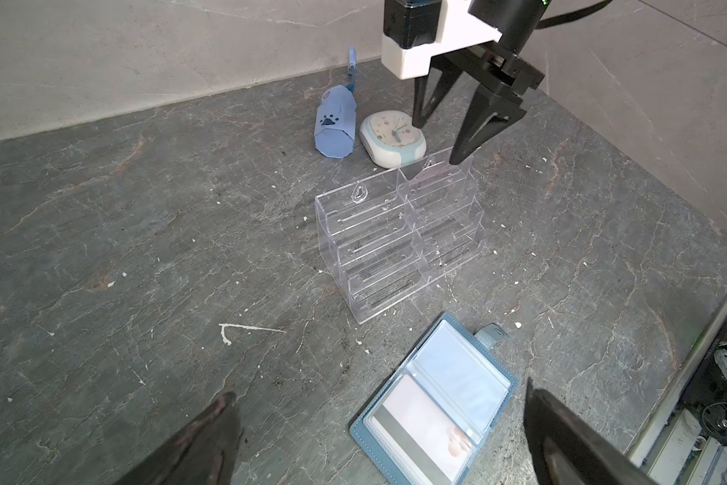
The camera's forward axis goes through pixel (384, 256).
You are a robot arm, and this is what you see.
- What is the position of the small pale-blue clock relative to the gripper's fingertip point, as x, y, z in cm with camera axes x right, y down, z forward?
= 1.4, -20.8, 36.4
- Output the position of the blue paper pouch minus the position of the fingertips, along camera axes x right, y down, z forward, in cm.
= -7.0, -21.3, 31.4
